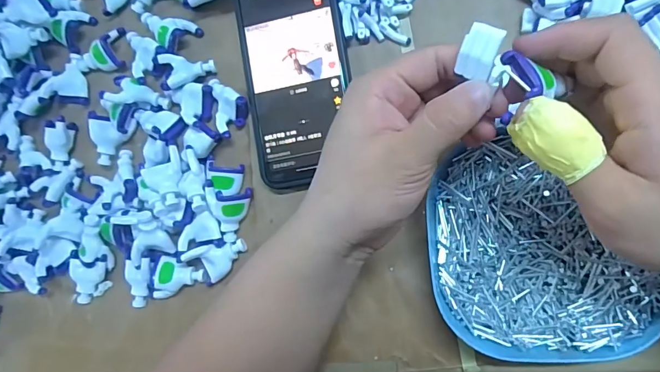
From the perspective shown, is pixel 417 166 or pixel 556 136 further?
pixel 417 166

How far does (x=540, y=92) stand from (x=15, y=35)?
0.406 metres

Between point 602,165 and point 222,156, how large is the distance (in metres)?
0.266

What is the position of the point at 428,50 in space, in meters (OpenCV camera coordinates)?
(0.048, -0.066, 0.200)

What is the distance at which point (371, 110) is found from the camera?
0.664ft

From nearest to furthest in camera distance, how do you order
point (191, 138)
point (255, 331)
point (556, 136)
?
point (556, 136) < point (255, 331) < point (191, 138)

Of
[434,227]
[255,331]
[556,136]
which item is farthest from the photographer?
[434,227]

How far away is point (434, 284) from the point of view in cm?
26.5

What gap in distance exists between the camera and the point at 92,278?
1.204 ft

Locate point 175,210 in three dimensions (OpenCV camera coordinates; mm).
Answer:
(-118, 19, 342)

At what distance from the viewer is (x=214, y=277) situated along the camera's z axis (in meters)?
0.330

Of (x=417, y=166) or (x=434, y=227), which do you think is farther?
(x=434, y=227)

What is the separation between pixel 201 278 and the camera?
338 millimetres

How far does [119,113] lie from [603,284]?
1.195ft

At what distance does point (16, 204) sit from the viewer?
1.254 ft

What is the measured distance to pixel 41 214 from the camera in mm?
390

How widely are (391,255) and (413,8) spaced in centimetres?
17.8

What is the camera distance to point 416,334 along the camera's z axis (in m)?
0.297

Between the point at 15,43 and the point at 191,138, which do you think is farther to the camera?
the point at 15,43

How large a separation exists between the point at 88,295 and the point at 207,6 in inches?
9.98

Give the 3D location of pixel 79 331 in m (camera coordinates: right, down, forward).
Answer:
(-0.203, 0.119, 0.373)

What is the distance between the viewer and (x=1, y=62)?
0.372m
